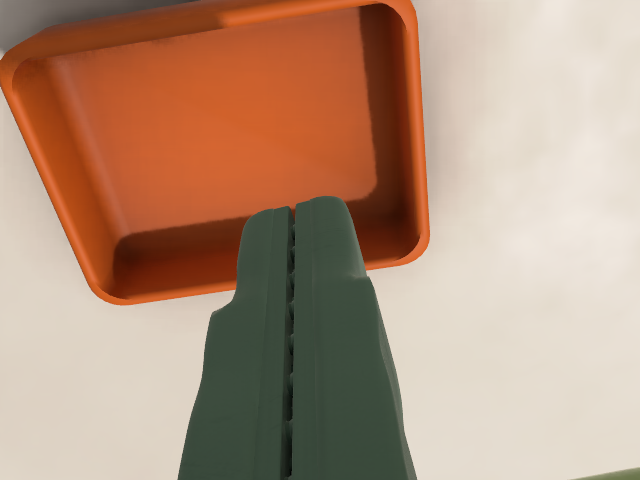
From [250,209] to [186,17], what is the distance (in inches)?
3.39

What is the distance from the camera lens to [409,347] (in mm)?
289

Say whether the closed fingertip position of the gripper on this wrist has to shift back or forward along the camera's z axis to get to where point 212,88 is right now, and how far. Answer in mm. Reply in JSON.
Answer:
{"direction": "forward", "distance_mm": 67}

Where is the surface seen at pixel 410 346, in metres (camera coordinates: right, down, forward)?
(0.045, 0.053, 0.288)

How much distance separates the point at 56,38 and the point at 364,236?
128 mm

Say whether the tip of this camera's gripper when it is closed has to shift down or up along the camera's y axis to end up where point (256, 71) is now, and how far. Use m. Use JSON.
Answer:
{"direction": "up", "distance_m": 0.052}

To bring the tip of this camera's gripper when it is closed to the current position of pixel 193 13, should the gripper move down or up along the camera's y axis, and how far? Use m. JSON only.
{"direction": "up", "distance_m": 0.059}

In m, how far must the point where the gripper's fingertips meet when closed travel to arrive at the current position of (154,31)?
0.07

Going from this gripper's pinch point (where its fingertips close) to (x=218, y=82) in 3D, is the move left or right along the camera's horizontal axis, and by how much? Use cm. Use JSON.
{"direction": "left", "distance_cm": 3.3}

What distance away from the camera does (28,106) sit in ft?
0.61

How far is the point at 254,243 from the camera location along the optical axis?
0.11 m

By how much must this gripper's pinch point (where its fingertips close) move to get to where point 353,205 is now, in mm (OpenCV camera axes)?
(18, -5, 94)

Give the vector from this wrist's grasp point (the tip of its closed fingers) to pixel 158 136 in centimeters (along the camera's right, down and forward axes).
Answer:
(-5.8, -3.0, 7.5)

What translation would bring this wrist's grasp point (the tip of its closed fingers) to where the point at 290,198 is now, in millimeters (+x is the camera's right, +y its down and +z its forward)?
(-8, -8, 91)

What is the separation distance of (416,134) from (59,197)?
0.404 ft

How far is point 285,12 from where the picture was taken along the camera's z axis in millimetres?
172

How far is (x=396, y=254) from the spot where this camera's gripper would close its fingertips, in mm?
82

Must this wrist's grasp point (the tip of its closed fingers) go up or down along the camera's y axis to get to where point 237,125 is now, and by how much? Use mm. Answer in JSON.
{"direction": "up", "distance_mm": 34}

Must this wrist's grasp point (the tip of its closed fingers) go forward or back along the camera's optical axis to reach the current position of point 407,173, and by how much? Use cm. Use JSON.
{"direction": "forward", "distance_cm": 6.9}

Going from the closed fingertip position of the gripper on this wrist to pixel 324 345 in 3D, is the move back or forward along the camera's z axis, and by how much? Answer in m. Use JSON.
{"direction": "back", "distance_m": 0.063}
